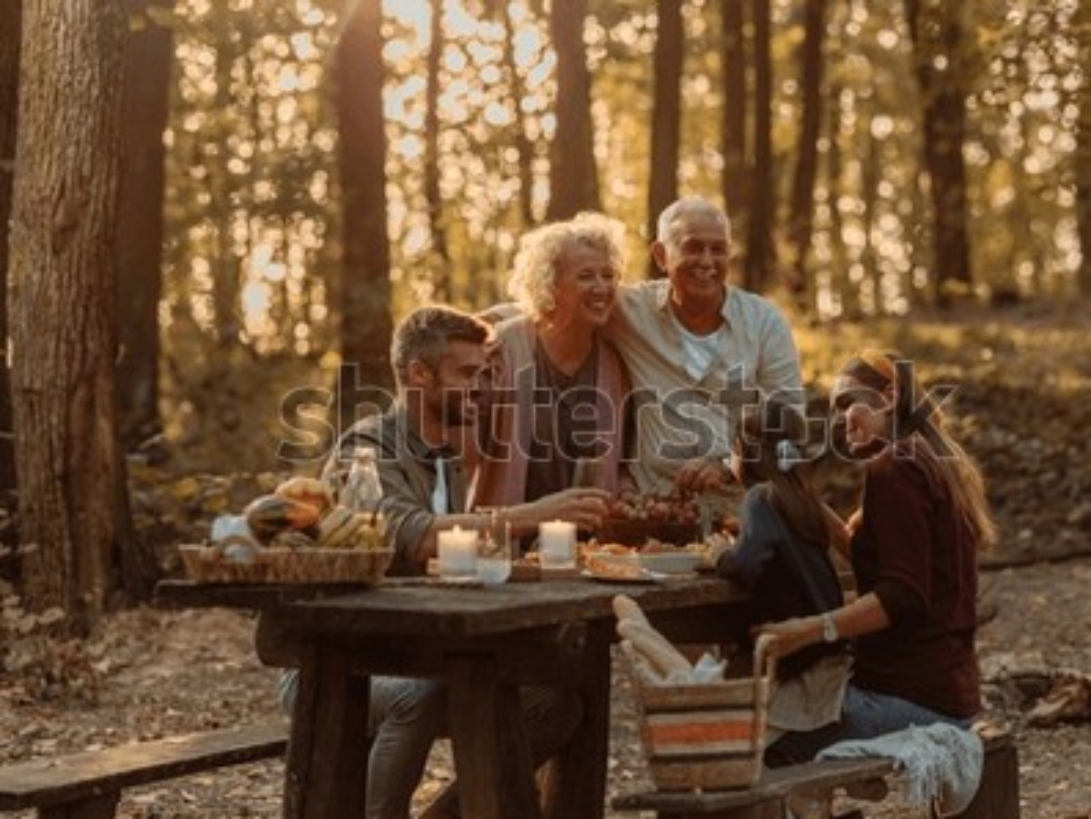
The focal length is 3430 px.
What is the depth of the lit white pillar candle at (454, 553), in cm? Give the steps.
Opposite edges: (456, 526), (456, 579)
True span ≈ 13.3 cm
Span in the image = 579 - 526 = 53 px
Distance from the camera = focal length × true span / span in the image = 3430 × 13.3 / 53 = 860.7 cm
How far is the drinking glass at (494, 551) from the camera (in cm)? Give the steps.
Opposite edges: (494, 508), (494, 584)
True span ≈ 19.2 cm
Span in the image = 584 - 508 = 76 px
Distance from the camera = focal length × true span / span in the image = 3430 × 19.2 / 76 = 866.5 cm
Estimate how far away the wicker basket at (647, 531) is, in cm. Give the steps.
Opposite edges: (596, 533), (699, 533)
True span ≈ 29.2 cm
Span in the image = 699 - 596 = 103 px
Distance from the camera = focal length × true span / span in the image = 3430 × 29.2 / 103 = 972.4 cm
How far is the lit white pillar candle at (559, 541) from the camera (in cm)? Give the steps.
Opposite edges: (557, 520), (557, 570)
True span ≈ 13.0 cm
Span in the image = 570 - 520 = 50 px
Distance from the camera = focal length × true span / span in the image = 3430 × 13.0 / 50 = 891.8 cm
